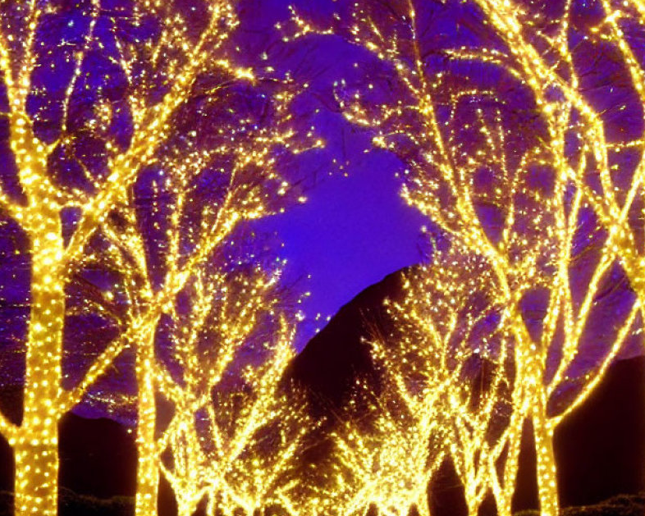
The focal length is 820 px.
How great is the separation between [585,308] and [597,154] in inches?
98.4

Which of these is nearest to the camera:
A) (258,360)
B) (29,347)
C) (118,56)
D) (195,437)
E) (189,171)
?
(29,347)

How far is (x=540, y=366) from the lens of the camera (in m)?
11.0

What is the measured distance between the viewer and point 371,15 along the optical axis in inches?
401

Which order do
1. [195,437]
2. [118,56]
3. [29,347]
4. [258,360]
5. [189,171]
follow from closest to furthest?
[29,347], [118,56], [189,171], [195,437], [258,360]

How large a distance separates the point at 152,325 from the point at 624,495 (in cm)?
1707

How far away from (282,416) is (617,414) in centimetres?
1329

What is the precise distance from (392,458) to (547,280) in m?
22.2

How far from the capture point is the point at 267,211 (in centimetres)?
1123

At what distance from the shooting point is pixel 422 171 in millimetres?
11353

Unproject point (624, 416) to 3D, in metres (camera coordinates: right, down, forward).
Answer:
(11.22, 5.89, 30.39)

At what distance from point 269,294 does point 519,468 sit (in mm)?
21109

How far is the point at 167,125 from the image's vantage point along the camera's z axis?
9.07 m

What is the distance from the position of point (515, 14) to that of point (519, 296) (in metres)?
3.85

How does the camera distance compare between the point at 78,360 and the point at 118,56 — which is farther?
the point at 78,360

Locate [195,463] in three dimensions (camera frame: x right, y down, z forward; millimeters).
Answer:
(-2809, 4563, 18231)

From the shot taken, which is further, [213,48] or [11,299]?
[11,299]

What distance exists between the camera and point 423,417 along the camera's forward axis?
23425 mm

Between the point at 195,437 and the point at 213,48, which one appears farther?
the point at 195,437

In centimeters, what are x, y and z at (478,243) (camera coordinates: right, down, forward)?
(200, -19, 1048)

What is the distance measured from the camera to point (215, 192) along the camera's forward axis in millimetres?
11427

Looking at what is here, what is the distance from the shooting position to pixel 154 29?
9680 mm

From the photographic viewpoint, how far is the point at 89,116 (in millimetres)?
9032
